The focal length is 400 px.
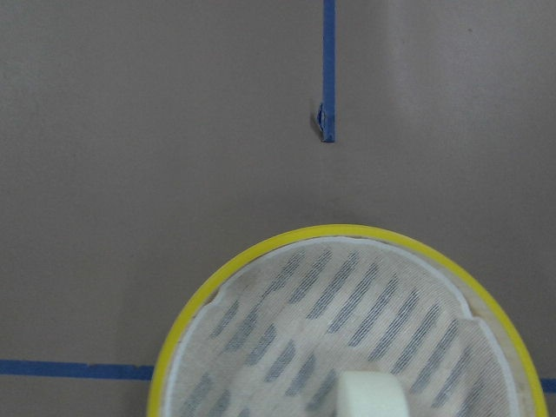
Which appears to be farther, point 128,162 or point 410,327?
point 128,162

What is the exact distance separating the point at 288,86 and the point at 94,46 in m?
0.16

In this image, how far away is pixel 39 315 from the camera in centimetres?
28.8

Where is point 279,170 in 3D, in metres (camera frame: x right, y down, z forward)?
(0.001, -0.030, 0.310)

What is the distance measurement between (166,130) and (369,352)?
21.9cm

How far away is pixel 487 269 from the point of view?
29.7 cm

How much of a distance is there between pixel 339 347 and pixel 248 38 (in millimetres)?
249

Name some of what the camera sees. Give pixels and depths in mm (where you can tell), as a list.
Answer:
- round yellow-rimmed basket steamer (330, 232): 242 mm
- small cream-white bun (369, 396)

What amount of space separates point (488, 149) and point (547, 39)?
0.12 m

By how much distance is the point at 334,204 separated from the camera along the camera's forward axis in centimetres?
30.6

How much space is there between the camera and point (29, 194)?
12.00 inches

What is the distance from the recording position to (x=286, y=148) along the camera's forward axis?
314mm

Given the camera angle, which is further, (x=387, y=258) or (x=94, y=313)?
(x=94, y=313)

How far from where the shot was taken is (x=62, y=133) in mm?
314

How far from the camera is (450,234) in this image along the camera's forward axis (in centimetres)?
30.2

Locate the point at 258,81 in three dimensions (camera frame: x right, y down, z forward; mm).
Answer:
(-16, -104, 324)

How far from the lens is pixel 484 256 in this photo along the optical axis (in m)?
0.30

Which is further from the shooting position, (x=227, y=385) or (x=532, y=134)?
(x=532, y=134)
